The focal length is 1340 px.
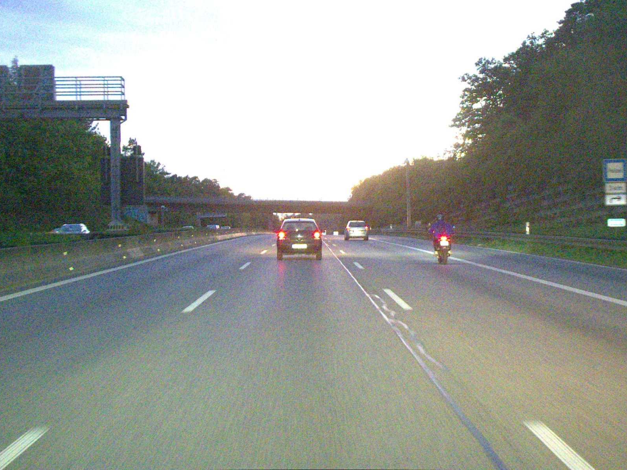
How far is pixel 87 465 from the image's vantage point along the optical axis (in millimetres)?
8058

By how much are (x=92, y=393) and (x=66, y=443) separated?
2488 millimetres

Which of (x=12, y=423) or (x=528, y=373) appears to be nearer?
(x=12, y=423)

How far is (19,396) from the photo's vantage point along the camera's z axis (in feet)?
36.3

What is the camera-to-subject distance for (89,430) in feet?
30.7

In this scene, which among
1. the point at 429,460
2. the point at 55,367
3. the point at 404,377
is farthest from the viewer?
the point at 55,367

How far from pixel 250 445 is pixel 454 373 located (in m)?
4.56

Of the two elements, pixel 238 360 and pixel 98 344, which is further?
pixel 98 344

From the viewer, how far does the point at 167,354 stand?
1430 centimetres

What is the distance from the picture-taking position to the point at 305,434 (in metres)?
9.17

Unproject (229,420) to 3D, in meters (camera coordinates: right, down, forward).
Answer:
(-0.61, 1.34, 9.76)

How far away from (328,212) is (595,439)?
3677 cm

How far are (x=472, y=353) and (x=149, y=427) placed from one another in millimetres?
5669

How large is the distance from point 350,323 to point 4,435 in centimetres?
947

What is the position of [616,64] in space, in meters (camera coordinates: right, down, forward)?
(14.11, -7.89, 62.53)

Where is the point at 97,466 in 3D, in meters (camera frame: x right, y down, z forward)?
(-1.29, 1.37, 7.99)

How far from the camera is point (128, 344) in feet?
50.7

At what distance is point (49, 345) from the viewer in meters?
15.4

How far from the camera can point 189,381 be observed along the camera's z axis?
12.1 m

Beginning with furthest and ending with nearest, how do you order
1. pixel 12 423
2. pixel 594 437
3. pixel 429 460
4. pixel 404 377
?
pixel 404 377 → pixel 12 423 → pixel 594 437 → pixel 429 460

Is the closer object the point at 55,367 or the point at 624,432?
the point at 624,432

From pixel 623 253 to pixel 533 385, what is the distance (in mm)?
33544

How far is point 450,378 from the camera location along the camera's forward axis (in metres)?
12.3
